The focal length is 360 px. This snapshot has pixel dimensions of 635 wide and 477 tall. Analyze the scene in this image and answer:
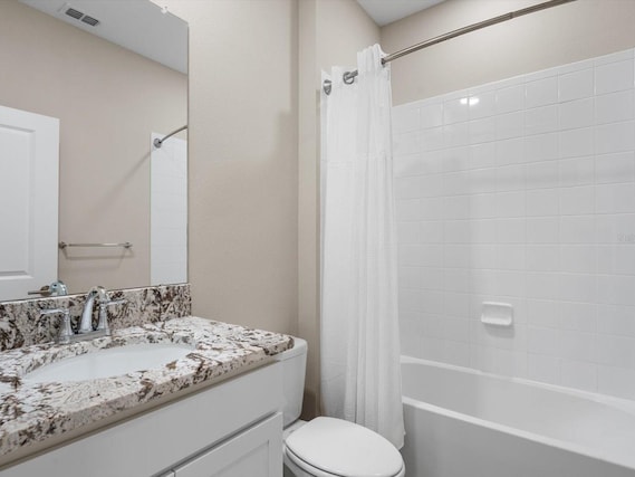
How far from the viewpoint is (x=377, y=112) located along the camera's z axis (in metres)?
1.64

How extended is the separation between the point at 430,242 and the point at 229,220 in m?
1.34

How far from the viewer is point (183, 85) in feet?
4.47

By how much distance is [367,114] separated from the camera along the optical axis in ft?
5.46

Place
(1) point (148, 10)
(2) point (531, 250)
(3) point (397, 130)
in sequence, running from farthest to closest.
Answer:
(3) point (397, 130) > (2) point (531, 250) > (1) point (148, 10)

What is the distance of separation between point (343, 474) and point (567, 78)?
7.04 ft

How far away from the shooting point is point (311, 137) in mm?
1878

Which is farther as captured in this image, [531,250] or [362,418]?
[531,250]

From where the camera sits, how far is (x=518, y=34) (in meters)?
2.09

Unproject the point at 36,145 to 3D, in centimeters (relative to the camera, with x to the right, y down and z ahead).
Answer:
(-79, -26, 99)

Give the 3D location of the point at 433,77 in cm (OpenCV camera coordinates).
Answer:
(74, -103, 236)

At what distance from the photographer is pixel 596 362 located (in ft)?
6.09

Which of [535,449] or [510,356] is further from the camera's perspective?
[510,356]

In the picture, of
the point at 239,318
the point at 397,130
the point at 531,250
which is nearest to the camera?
the point at 239,318

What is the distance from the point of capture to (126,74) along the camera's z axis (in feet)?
3.97

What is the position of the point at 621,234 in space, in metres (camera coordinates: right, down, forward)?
(1.46, -0.02, 1.80)

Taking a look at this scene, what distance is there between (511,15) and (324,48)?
0.88m

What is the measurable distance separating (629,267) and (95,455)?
7.28 ft

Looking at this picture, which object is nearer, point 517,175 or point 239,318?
point 239,318

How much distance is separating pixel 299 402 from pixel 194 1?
67.4 inches

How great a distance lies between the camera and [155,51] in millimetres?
1280

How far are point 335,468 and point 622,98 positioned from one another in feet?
6.92

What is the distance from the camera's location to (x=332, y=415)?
175 cm
